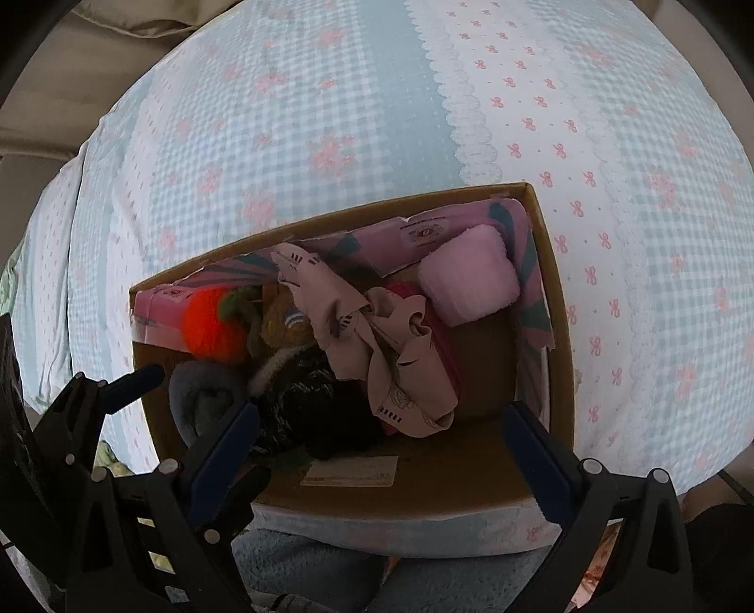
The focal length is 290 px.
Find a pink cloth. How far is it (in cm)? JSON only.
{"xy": [372, 337], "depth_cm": 16.8}
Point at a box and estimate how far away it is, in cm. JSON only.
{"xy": [462, 469], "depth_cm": 15.7}
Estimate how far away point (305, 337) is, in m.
0.216
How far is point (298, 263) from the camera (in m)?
0.157
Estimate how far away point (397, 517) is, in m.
0.131
